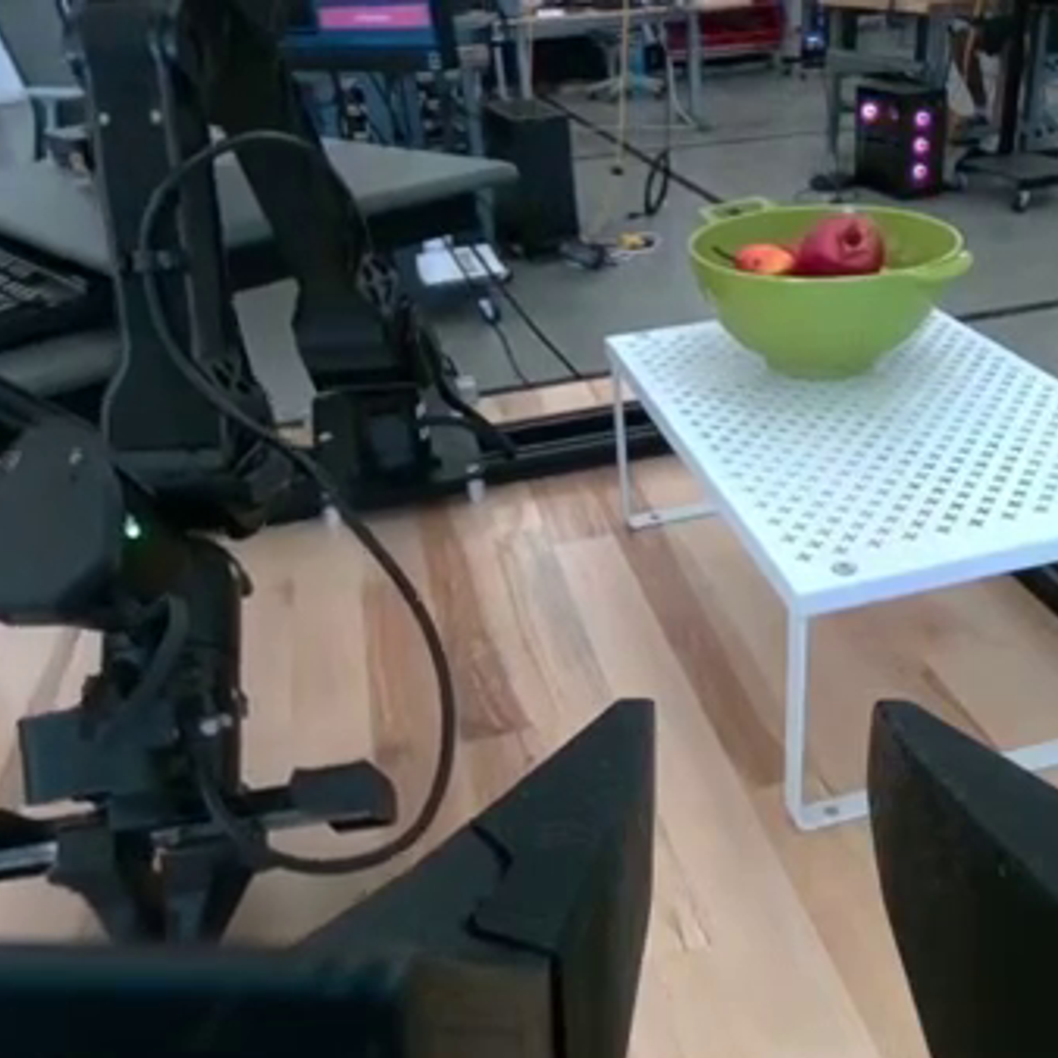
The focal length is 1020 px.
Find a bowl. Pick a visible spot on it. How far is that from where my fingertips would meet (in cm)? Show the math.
Where the fingertips would meet: pixel (772, 737), depth ~ 10.9 cm
Bowl: pixel (824, 327), depth ~ 53.0 cm
Forward = object depth - fingertip depth = 53.0 - 10.9 = 42.1 cm
Right of the fingertips ~ 6.8 cm
Down from the fingertips ~ -14.3 cm
Distance = sqrt(forward**2 + right**2 + down**2) = sqrt(42.1**2 + 6.8**2 + (-14.3)**2) = 45.0 cm
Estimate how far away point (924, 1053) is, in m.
0.378
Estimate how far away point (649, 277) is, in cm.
383.8
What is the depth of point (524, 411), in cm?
86.4
